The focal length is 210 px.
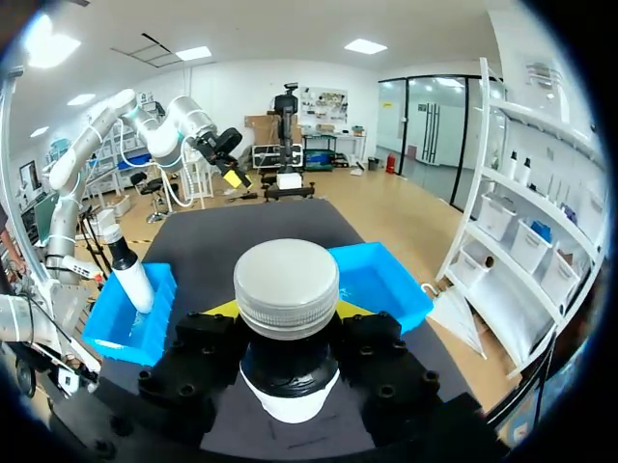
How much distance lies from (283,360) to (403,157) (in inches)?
191.07

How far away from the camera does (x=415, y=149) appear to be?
358.0cm

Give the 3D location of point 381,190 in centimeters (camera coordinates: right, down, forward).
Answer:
(141.1, -59.5, 319.6)

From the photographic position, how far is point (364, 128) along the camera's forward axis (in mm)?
4457

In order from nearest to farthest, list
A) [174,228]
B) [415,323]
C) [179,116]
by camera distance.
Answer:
[415,323], [179,116], [174,228]

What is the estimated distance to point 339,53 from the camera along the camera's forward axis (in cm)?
299.2

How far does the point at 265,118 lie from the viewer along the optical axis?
3.556 metres

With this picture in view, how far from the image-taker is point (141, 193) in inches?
80.39

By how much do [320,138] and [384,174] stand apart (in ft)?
5.325

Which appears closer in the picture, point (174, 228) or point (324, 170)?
point (174, 228)

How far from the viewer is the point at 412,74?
2896 mm

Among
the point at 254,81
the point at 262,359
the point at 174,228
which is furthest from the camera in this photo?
the point at 254,81

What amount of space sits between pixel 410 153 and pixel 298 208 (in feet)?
13.524

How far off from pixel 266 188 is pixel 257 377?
10.051ft

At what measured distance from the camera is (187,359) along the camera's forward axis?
0.184 ft

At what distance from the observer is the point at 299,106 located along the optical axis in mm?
3905

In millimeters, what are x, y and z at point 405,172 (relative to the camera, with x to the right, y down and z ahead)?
(2411, -1210, 4035)

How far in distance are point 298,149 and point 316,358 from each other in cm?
384.4

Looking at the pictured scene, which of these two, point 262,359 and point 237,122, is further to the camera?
point 237,122

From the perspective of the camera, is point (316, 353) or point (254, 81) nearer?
point (316, 353)

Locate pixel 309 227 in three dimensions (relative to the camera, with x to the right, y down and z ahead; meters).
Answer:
(0.039, 0.004, 0.675)

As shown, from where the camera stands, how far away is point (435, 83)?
250.4 centimetres

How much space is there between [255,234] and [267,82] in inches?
164.71
